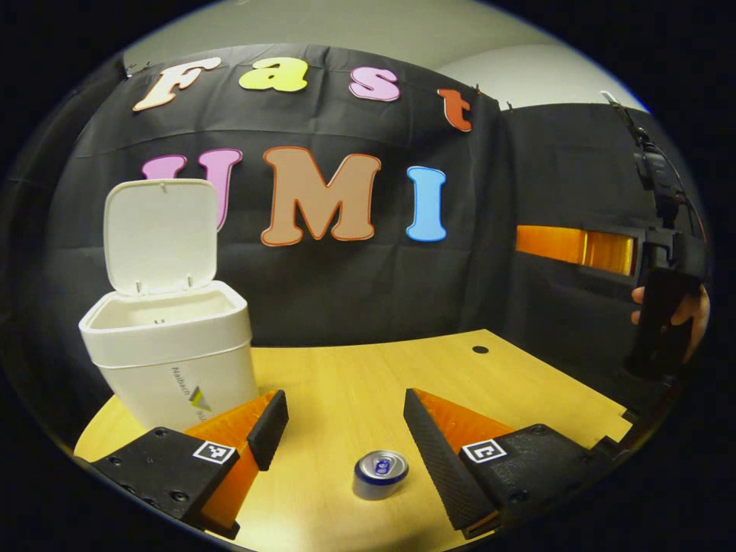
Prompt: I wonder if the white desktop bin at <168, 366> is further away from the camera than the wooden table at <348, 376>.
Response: no

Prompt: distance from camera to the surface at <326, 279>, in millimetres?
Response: 670 mm

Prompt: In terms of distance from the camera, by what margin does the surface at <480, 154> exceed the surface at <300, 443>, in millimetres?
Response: 392 mm

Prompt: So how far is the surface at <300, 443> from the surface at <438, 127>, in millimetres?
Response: 1003 mm

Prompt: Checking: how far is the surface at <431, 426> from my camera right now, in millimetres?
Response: 92 mm

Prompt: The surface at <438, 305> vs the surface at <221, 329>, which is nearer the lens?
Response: the surface at <221, 329>

